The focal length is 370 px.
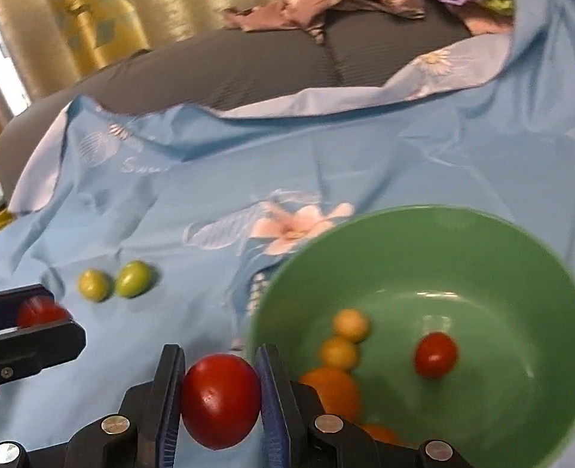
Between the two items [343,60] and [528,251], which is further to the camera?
[343,60]

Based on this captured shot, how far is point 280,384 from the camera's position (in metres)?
0.094

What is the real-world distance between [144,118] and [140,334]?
1.324 ft

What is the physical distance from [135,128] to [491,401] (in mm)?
614

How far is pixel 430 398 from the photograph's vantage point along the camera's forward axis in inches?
8.54

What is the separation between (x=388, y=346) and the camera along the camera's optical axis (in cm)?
25.6

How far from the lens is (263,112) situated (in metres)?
0.600

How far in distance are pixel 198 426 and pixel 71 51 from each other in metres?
1.235

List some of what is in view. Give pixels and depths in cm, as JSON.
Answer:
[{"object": "red tomato", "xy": [436, 355], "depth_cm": 21.9}, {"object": "green bowl", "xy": [491, 280], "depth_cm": 23.8}]

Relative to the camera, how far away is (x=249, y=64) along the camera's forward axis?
606 mm

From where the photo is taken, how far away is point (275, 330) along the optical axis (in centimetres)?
23.5

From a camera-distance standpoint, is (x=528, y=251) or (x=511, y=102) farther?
(x=511, y=102)

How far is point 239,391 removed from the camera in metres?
0.100

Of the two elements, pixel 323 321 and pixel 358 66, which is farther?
pixel 358 66

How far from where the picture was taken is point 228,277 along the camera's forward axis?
0.354 meters

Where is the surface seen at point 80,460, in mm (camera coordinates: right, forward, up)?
(-40, 55, -46)

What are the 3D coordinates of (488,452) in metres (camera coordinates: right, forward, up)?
(0.129, 0.171, -0.125)

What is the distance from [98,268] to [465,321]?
0.387 m
